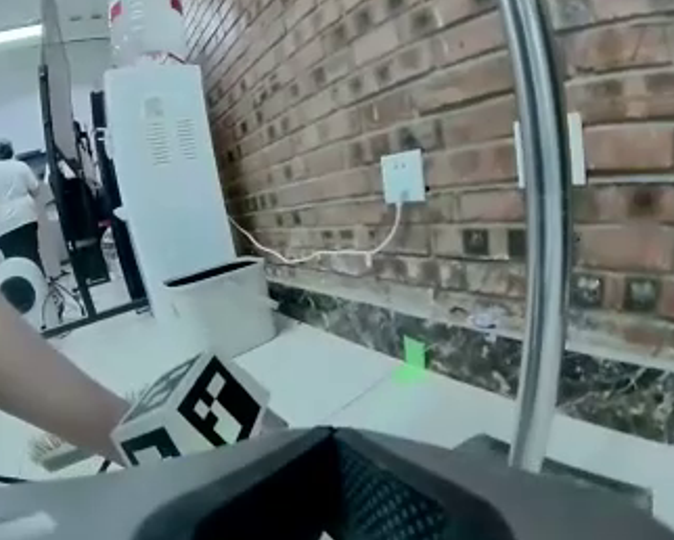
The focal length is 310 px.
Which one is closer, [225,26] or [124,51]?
[124,51]

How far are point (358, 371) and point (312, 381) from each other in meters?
0.099

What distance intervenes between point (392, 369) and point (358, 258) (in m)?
0.248

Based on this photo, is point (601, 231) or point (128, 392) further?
point (128, 392)

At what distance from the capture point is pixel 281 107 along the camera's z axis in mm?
763

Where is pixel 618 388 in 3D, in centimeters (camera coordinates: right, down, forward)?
(38.0, 15.8, 32.9)

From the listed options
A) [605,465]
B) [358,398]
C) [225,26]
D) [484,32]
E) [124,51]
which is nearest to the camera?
[605,465]

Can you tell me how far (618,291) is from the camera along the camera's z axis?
326 mm

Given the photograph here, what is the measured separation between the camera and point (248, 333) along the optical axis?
0.811 meters

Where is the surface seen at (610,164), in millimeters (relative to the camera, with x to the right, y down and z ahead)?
(322, -127, 298)

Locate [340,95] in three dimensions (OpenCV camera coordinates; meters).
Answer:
(0.006, -0.356, 0.601)

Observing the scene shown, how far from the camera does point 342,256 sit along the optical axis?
0.735 meters

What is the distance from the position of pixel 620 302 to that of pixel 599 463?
0.698 ft

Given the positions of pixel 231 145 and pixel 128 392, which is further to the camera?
pixel 231 145

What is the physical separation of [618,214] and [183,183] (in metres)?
0.959

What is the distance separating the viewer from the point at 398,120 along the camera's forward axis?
51.6 cm

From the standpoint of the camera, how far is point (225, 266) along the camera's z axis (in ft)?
3.028

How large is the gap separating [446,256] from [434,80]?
285 millimetres

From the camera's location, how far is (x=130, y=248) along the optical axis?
1.267 metres

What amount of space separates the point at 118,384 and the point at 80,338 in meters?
0.527

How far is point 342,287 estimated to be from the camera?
29.94 inches

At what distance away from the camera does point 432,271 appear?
55.3 cm

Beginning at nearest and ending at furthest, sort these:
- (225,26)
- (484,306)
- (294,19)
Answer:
(484,306)
(294,19)
(225,26)
